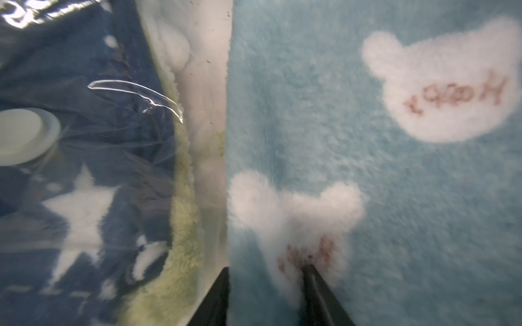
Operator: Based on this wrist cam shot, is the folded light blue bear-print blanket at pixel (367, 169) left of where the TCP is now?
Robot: no
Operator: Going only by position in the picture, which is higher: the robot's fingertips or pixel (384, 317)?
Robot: the robot's fingertips
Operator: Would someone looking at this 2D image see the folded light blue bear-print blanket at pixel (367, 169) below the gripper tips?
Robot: no
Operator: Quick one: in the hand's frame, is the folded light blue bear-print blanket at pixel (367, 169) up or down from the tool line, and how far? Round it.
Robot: up 5 centimetres
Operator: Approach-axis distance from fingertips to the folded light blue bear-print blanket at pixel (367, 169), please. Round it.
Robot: 2 centimetres
